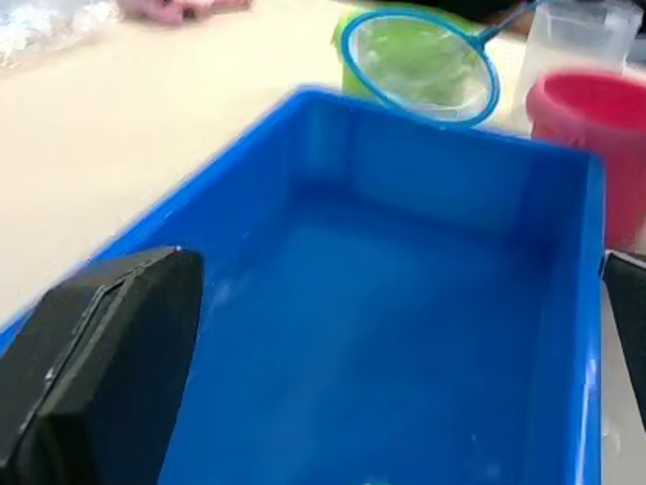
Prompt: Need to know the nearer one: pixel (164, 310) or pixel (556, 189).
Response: That would be pixel (164, 310).

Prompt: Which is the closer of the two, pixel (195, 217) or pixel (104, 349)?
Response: Pixel (104, 349), by the look of it.

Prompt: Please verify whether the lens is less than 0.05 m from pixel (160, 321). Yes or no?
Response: No

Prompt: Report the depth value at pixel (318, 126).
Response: Approximately 0.383 m.

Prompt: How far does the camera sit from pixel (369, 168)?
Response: Around 0.383 m.

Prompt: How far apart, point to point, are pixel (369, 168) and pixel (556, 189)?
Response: 0.115 m or so.

